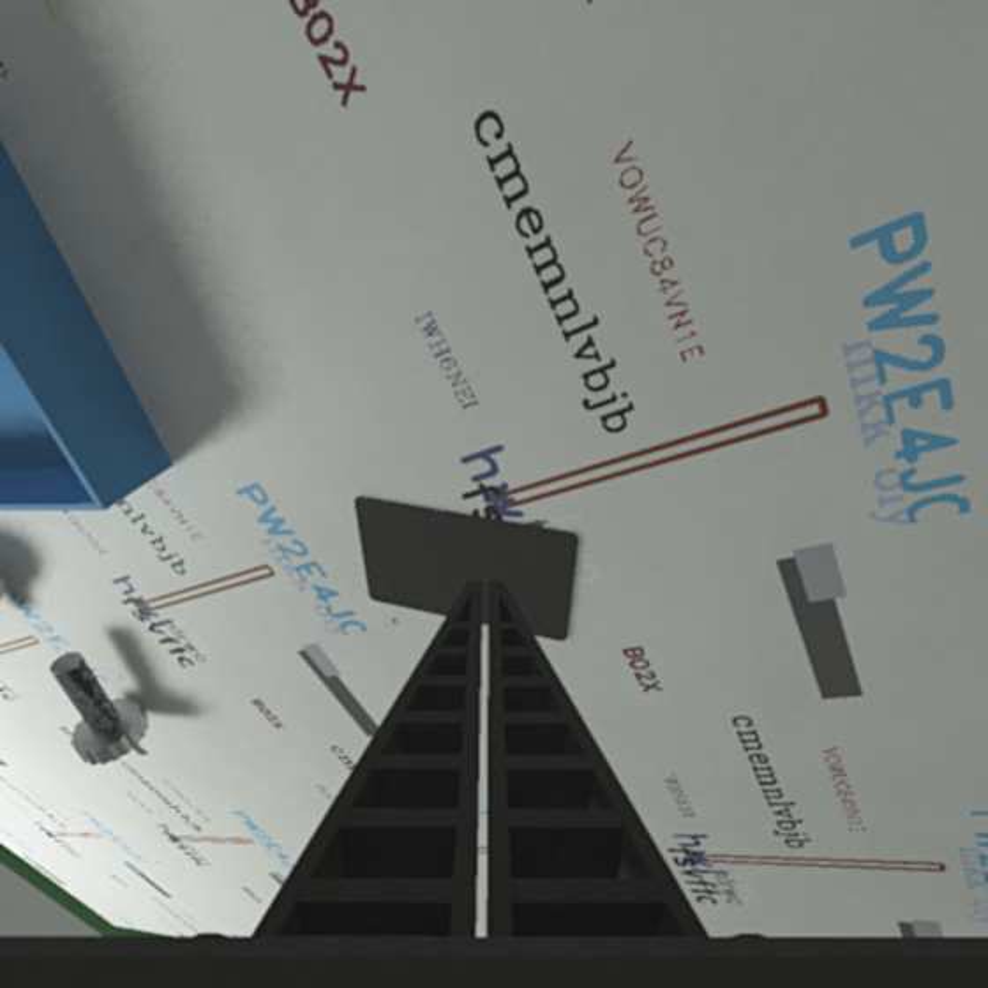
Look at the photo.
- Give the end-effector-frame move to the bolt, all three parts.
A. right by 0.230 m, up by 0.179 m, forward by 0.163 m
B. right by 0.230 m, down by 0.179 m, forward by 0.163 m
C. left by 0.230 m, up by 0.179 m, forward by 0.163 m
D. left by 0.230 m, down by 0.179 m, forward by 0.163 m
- D
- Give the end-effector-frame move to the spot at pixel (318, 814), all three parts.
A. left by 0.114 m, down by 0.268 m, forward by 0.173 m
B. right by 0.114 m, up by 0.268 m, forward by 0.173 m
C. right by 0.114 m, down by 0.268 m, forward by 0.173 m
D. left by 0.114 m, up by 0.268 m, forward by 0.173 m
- A
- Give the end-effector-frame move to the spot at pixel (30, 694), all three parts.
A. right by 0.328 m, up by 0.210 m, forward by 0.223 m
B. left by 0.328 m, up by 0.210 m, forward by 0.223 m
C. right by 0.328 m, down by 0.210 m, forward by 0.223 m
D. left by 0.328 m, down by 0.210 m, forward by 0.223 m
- D
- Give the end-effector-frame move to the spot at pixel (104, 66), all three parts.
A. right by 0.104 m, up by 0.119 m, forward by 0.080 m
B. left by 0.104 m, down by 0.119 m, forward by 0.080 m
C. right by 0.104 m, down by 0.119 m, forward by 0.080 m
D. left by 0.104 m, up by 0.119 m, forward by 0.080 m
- D
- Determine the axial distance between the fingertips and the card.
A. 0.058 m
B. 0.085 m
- B
